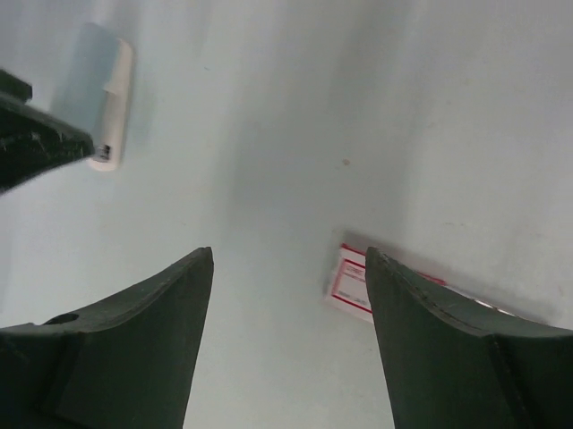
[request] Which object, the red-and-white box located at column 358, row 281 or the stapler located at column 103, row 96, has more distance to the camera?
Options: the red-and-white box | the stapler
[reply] the stapler
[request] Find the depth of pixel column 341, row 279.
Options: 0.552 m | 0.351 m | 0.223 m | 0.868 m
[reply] 0.223 m
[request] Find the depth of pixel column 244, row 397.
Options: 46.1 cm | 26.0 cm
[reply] 26.0 cm
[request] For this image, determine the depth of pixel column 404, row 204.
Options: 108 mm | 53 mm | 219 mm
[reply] 219 mm
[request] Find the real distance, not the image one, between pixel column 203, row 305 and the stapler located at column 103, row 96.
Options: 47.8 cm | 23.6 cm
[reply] 23.6 cm
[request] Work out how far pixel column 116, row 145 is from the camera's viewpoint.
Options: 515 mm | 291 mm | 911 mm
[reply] 291 mm
